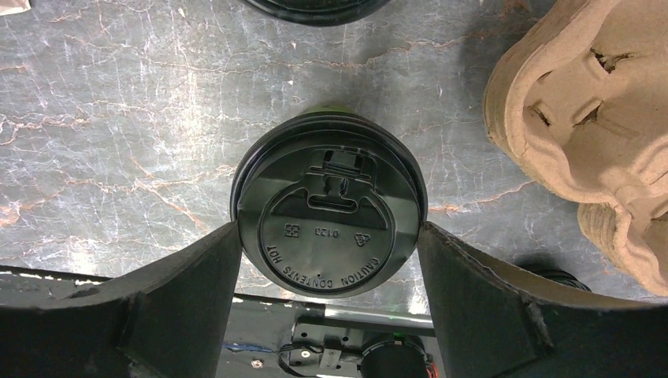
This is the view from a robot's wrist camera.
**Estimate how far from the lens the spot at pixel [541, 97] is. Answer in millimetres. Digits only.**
212

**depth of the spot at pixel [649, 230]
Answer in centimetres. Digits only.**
25.3

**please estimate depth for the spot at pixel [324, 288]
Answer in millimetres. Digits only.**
155

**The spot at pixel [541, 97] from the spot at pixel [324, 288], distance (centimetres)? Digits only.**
17.9

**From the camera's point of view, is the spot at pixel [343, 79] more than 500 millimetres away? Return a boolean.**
False

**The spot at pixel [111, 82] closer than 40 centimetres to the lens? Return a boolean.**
True

